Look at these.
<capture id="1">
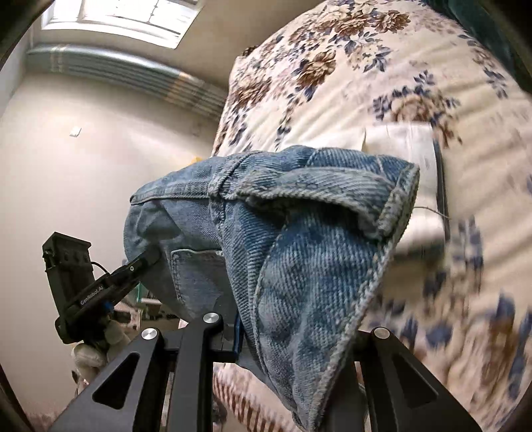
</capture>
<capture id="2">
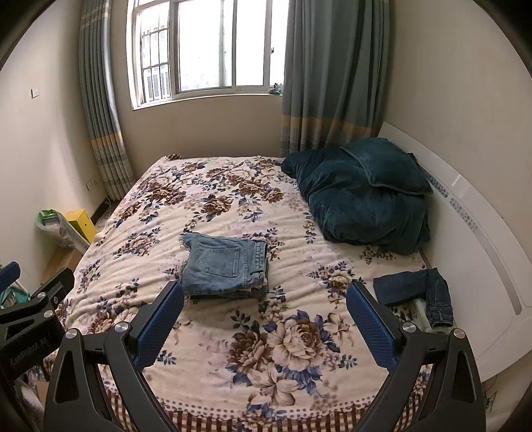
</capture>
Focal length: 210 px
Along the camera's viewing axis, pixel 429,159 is 89 cm out.
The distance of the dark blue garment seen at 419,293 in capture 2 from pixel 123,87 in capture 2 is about 259 cm.
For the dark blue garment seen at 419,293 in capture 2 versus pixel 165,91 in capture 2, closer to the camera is the dark blue garment seen at 419,293 in capture 2.
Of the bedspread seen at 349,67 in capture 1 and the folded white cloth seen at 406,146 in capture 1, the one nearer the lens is the folded white cloth.
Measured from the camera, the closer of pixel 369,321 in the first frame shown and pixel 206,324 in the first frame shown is pixel 206,324 in the first frame shown.
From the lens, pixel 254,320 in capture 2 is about 65 cm away.
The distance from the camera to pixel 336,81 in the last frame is 126 cm.
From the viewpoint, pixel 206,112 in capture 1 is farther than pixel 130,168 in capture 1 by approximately 34 cm.
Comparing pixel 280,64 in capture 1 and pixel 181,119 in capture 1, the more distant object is pixel 181,119 in capture 1.
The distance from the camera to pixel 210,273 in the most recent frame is 66 cm.
